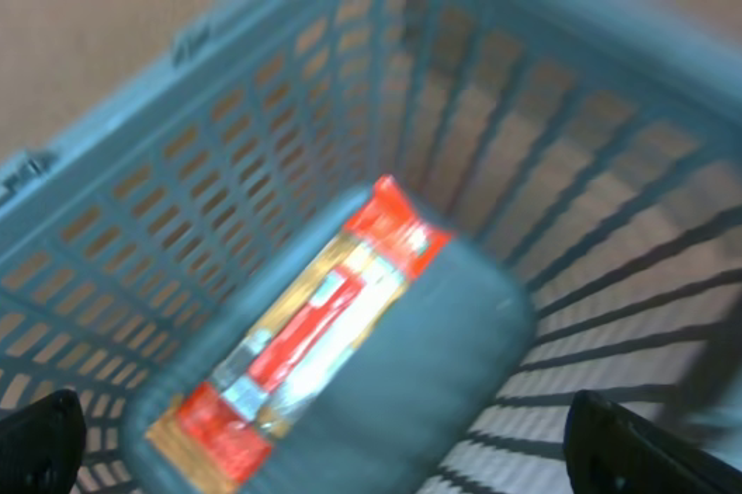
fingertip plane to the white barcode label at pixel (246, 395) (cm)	21.2
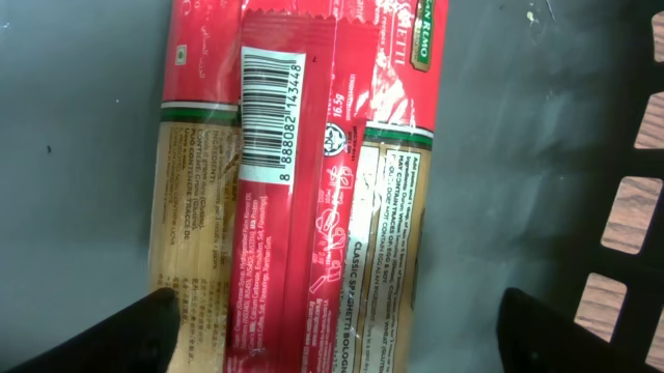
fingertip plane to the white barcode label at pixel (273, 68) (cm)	1.7
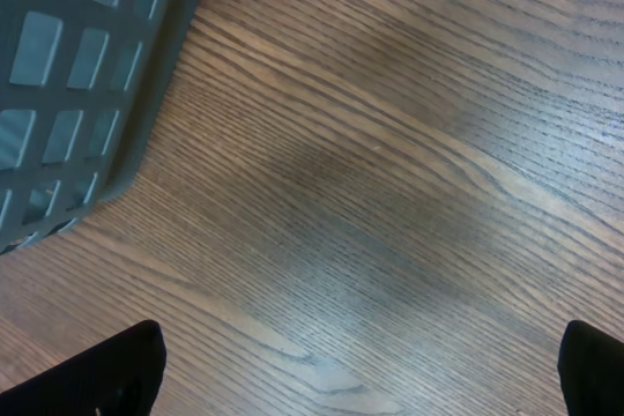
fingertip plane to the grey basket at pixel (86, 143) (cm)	10.0
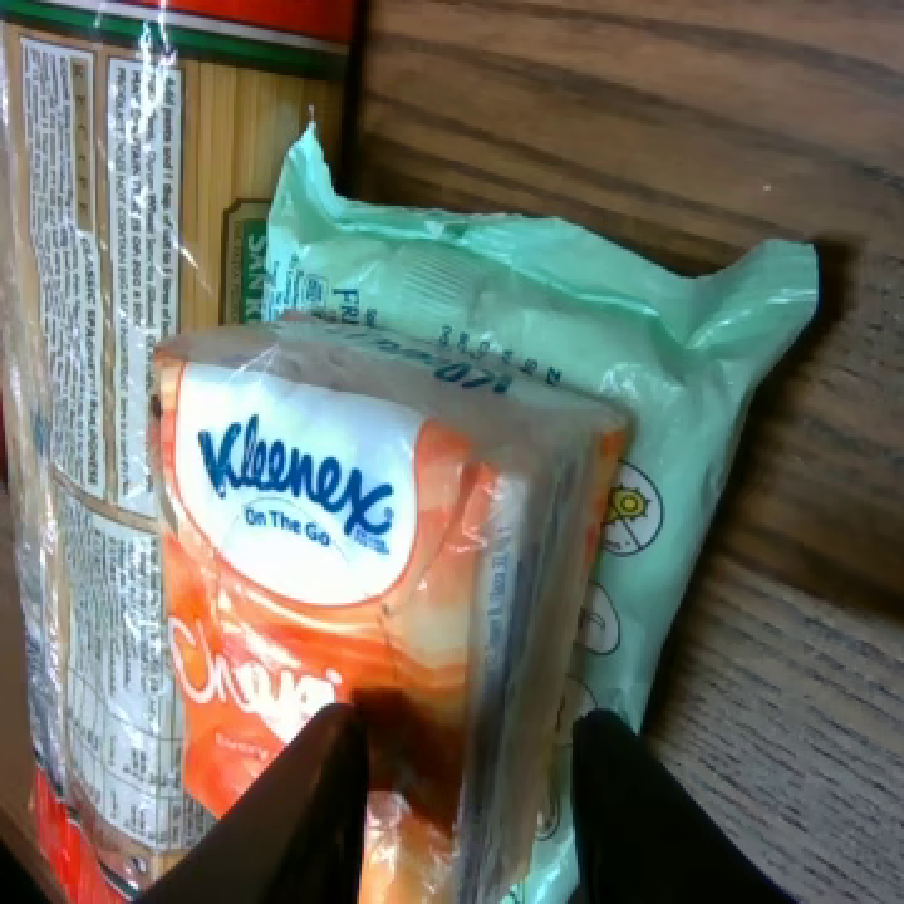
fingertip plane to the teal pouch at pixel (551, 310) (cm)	2.5
